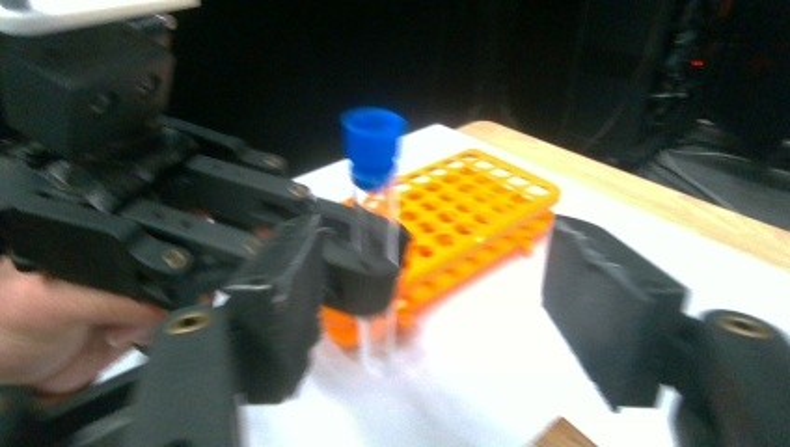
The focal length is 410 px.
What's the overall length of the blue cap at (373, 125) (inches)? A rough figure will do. around 1 in
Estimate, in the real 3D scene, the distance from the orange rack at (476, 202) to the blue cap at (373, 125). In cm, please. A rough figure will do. It comes to 26 cm.
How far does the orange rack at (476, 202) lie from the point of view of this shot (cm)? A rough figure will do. Estimated at 36 cm.
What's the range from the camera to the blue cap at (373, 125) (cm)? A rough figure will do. Roughly 11 cm.
